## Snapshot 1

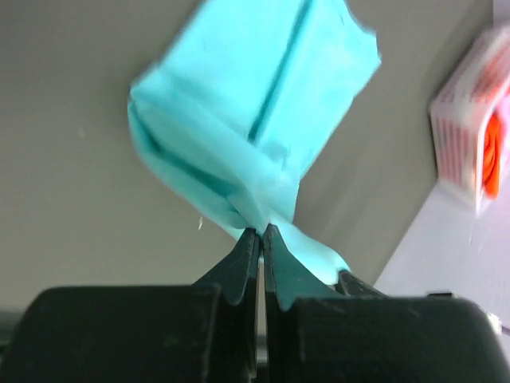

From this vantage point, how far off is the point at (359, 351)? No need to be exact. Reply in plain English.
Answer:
The point at (359, 351) lies at roughly 30 millimeters from the camera.
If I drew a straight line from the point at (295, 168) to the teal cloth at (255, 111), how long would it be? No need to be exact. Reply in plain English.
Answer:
The actual distance between the point at (295, 168) and the teal cloth at (255, 111) is close to 89 millimeters.
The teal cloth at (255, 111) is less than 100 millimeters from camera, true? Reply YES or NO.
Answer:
NO
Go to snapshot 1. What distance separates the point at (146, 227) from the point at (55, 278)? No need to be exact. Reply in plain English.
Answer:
The segment joining the point at (146, 227) and the point at (55, 278) has a length of 79 millimeters.
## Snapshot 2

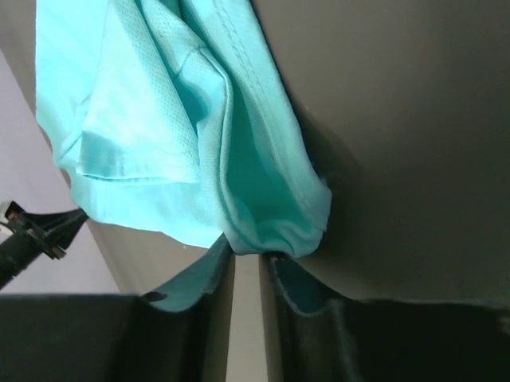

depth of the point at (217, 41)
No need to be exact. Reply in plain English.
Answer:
The range from the camera to the point at (217, 41) is 117 millimeters.
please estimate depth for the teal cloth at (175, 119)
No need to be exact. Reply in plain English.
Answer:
The teal cloth at (175, 119) appears at a camera distance of 142 millimeters.
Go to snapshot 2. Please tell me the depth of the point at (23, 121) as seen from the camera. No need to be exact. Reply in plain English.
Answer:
The camera is separated from the point at (23, 121) by 729 millimeters.
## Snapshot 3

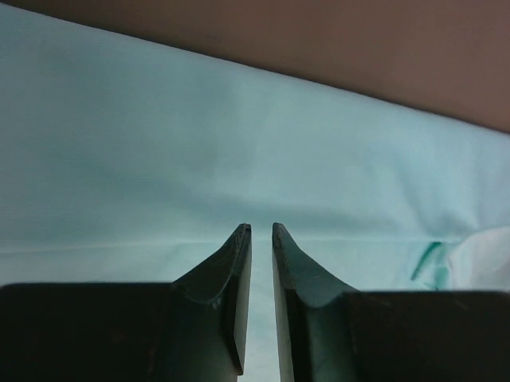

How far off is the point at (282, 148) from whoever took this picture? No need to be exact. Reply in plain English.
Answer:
The z-distance from the camera to the point at (282, 148) is 184 millimeters.
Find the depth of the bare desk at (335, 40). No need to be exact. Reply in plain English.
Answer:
The camera is separated from the bare desk at (335, 40) by 169 millimeters.
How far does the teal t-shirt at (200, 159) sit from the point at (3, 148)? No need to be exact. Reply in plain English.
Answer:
distance from the point at (3, 148) to the teal t-shirt at (200, 159) is roughly 85 millimeters
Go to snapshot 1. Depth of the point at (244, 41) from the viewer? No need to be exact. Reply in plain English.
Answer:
The point at (244, 41) has a depth from the camera of 257 millimeters.
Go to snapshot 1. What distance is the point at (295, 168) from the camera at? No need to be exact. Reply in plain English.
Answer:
From where the picture was taken, the point at (295, 168) is about 354 millimeters away.
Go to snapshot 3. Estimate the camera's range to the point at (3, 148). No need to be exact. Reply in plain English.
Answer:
The point at (3, 148) has a depth from the camera of 130 millimeters.
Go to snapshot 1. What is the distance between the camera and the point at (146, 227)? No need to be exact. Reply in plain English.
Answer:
Relative to the camera, the point at (146, 227) sits at a depth of 279 millimeters.
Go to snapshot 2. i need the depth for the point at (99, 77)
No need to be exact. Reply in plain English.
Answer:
Relative to the camera, the point at (99, 77) sits at a depth of 182 millimeters.
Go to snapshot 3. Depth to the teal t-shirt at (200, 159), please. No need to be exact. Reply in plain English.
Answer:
The photo places the teal t-shirt at (200, 159) at a depth of 167 millimeters.
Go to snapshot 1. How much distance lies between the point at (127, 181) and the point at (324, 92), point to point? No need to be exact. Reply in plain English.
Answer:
distance from the point at (127, 181) to the point at (324, 92) is roughly 217 millimeters
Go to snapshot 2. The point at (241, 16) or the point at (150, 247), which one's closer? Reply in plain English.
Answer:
Out of the point at (150, 247) and the point at (241, 16), closest to the camera is the point at (241, 16).
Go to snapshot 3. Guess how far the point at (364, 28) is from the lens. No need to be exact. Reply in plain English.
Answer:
By my estimate, the point at (364, 28) is 173 millimeters from the camera.
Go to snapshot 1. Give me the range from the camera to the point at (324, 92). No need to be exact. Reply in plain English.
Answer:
The camera's distance to the point at (324, 92) comes out to 332 millimeters.
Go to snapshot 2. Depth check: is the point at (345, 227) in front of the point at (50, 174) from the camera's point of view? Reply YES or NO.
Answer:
YES
